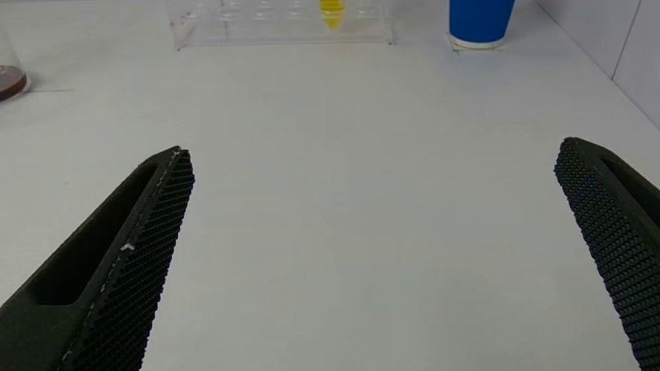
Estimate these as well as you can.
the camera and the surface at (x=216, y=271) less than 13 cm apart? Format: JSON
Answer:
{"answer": false}
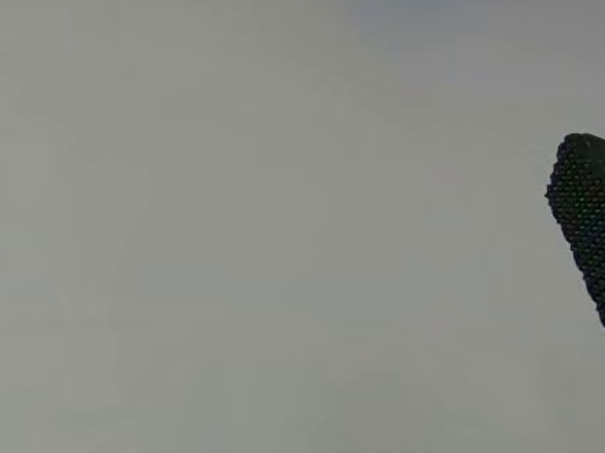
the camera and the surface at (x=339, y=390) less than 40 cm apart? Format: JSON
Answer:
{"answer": true}
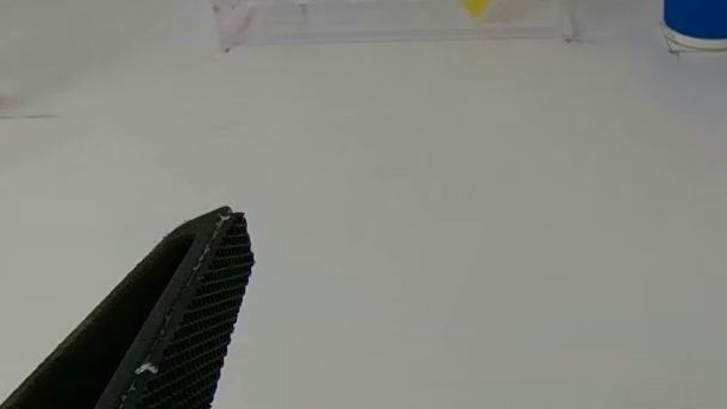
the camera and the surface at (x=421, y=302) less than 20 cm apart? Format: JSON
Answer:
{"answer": false}
